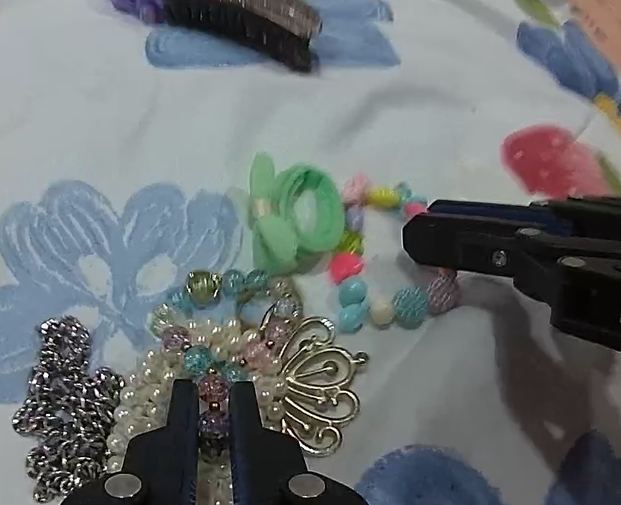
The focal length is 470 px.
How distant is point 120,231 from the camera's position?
0.160 metres

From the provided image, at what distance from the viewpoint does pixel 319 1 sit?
28.6 cm

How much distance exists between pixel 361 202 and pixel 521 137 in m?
0.133

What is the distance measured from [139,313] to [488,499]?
0.133m

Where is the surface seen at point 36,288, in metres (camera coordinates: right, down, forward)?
(-0.093, 0.012, 0.140)

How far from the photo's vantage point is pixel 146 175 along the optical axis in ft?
0.571

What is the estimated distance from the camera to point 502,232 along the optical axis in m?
0.153

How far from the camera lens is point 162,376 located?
13.6 centimetres

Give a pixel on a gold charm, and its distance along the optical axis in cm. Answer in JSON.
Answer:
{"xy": [320, 384], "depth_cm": 14.4}

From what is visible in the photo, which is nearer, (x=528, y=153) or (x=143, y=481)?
(x=143, y=481)

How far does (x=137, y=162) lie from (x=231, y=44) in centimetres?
9.9

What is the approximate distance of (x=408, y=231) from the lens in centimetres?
17.2

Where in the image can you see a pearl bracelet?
[149, 407]

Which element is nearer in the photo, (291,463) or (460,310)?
(291,463)

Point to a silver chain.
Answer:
(65, 407)

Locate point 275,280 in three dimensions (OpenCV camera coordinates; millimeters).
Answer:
(-12, 10, 162)

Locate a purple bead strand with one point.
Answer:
(213,392)

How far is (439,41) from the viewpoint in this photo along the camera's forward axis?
0.298 m

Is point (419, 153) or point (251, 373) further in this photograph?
point (419, 153)

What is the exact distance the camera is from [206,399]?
131mm
